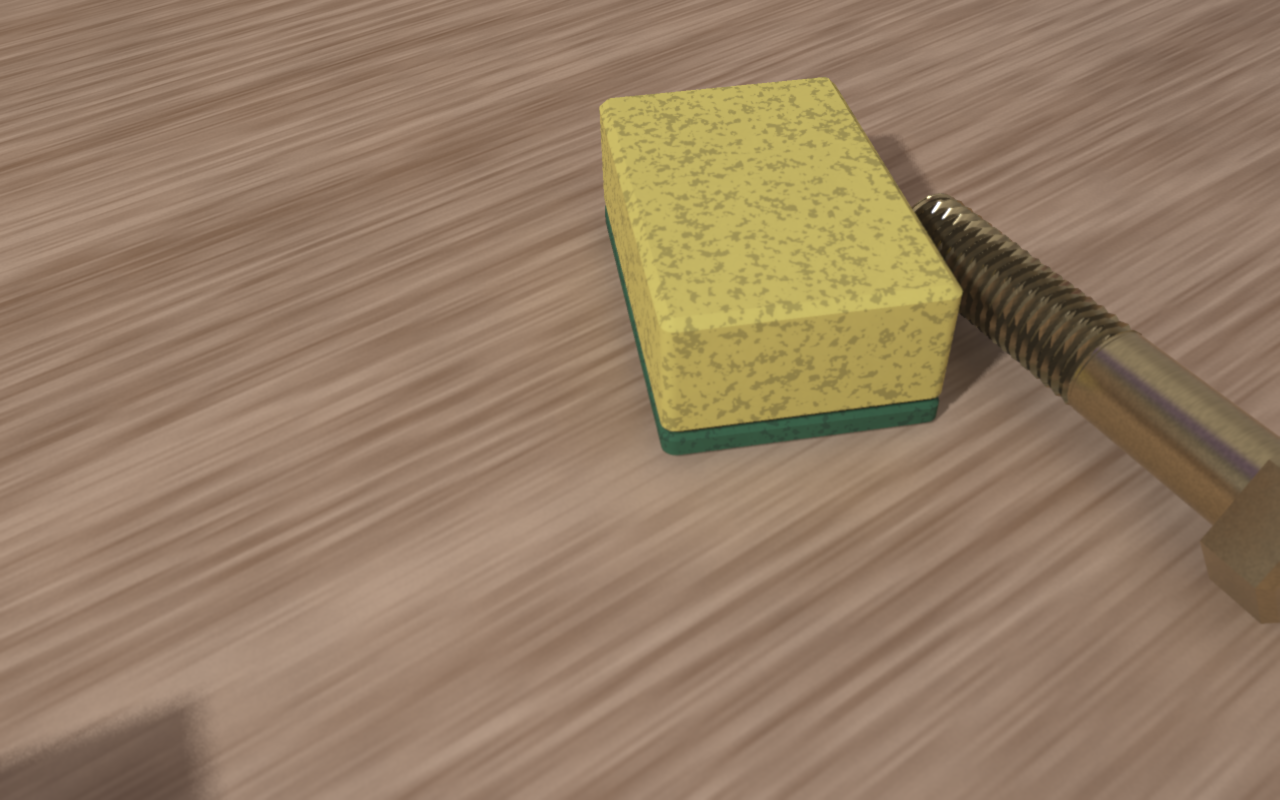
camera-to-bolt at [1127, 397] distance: 21 centimeters
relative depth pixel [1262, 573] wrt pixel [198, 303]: -9 centimeters
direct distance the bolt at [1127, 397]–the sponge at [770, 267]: 7 centimeters
